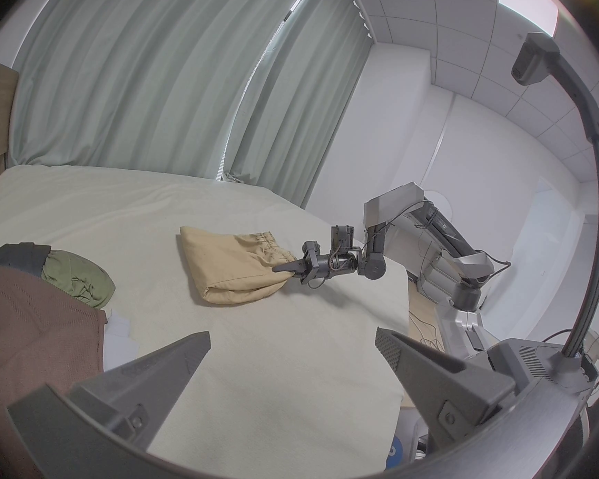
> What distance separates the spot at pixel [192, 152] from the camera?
103.8 cm
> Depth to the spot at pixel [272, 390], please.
19.9 cm
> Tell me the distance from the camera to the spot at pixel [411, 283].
233.7 cm
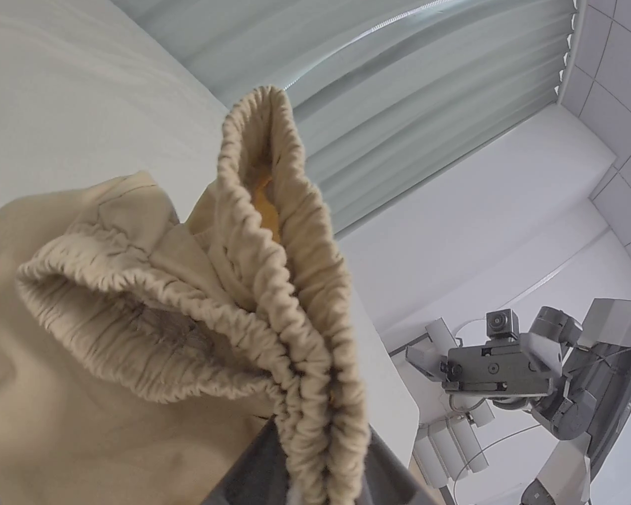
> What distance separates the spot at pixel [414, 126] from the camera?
155.8 cm
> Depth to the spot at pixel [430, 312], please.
223.8 cm
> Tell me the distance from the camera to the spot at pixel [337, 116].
132.4 cm
